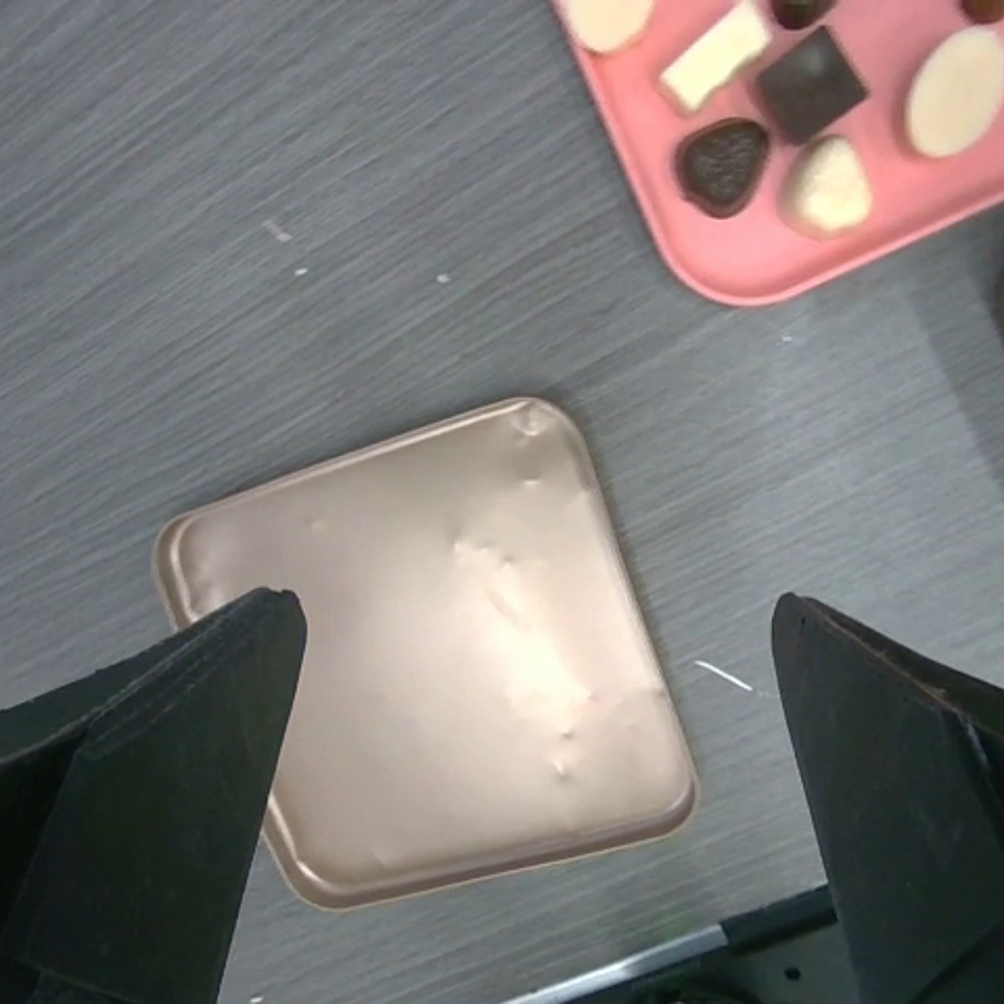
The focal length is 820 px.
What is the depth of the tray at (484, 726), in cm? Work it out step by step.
True size ≈ 18.8 cm
Edges: (352, 455), (492, 873)
Apparent size = √((492 − 352)² + (873 − 455)²) = 441 px
Distance from the camera = focal length × true size ÷ apparent size = 820 × 18.8 ÷ 441 = 35.0 cm
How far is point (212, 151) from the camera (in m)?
0.31
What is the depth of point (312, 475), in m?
0.33
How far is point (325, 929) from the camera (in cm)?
37.3
